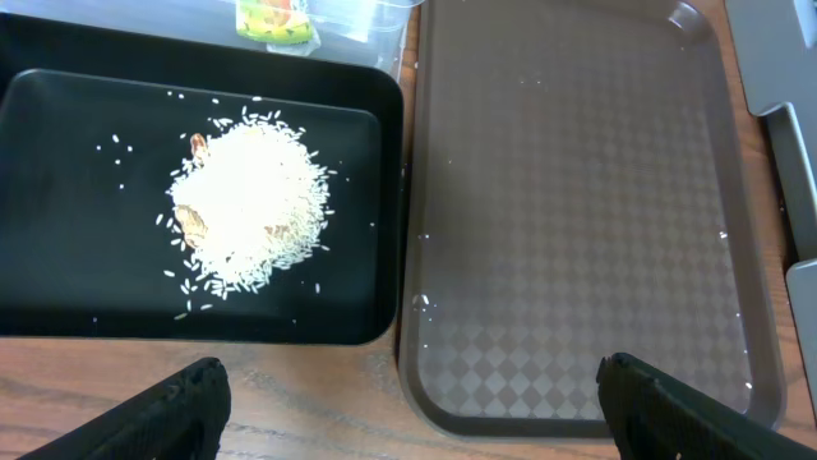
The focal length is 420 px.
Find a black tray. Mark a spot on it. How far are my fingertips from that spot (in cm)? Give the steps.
Where the fingertips would meet: pixel (407, 378), depth: about 9.5 cm
Black tray: pixel (89, 77), depth: about 28.5 cm
Forward = object depth - fingertip depth = 28.5 - 9.5 = 19.0 cm
Right of the fingertips: about -22.2 cm
Down from the fingertips: about -14.1 cm
Straight-line distance = sqrt(forward^2 + right^2 + down^2) = sqrt(19.0^2 + (-22.2)^2 + (-14.1)^2) = 32.4 cm
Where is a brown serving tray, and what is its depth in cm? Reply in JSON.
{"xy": [582, 260], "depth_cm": 32.3}
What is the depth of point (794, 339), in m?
0.34
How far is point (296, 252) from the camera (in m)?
0.28
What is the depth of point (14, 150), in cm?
26.2
